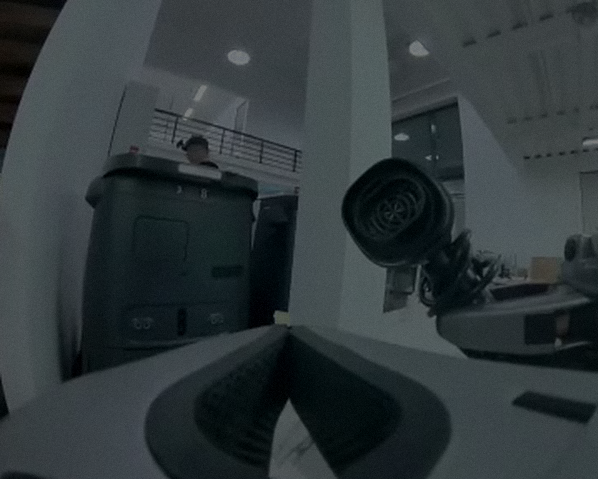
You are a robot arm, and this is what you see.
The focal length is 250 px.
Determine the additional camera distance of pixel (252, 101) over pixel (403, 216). Approximately 19.1 ft.
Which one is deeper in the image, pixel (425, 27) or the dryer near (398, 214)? I'd go with pixel (425, 27).
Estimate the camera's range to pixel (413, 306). About 4.1 ft from the camera.
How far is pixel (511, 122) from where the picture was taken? It's roughly 9.2 ft from the lens.
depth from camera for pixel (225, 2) Somewhere near 10.2 ft.
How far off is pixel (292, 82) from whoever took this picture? 17.7 ft.
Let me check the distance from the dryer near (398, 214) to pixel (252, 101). roughly 22.9 ft
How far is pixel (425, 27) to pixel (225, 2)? approx 12.4 ft
